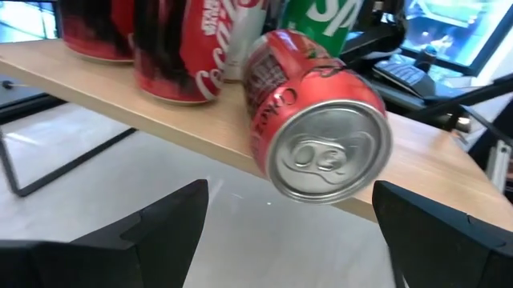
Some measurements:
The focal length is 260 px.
If a robot that mixes up left and right were told to grab the one on the left in this view, which of the silver Diet Coke can at (239,45) or the red cola can at (321,134) would it grab? Answer: The red cola can
If something moved straight from the lens to each object at the same pace, which trip, to the green can at (323,18) or the red cola can at (321,134), would be quicker? Answer: The red cola can
To guard the green can at (323,18) against a sideways collision with the silver Diet Coke can at (239,45), on which side of the green can at (323,18) should a bumper go, left or right? Answer: Left
Reading the photo row by row from the top, which of the red cola can at (321,134) or the green can at (323,18) would you reach first? Answer: The green can
If the arm drove the camera straight at either of the red cola can at (321,134) or the silver Diet Coke can at (239,45) at the same speed, which would leave less time to stop before impact? Answer: The red cola can
